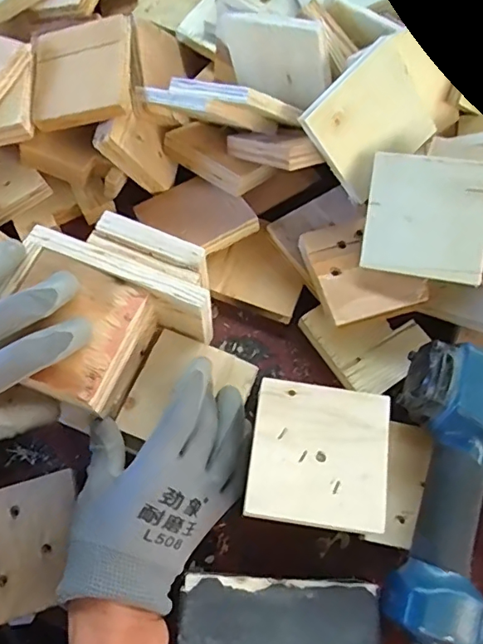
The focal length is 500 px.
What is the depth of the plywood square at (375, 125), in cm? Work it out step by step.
Edges: (394, 35), (361, 203)
Actual size ≈ 13.7 cm
Size in the image = √((394 − 361)² + (203 − 35)²) = 171 px
Distance = focal length × actual size / size in the image = 500 × 13.7 / 171 = 40.1 cm
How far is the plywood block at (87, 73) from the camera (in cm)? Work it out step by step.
Edges: (83, 23), (83, 125)
Actual size ≈ 8.9 cm
Size in the image = 125 − 23 = 102 px
Distance = focal length × actual size / size in the image = 500 × 8.9 / 102 = 43.6 cm
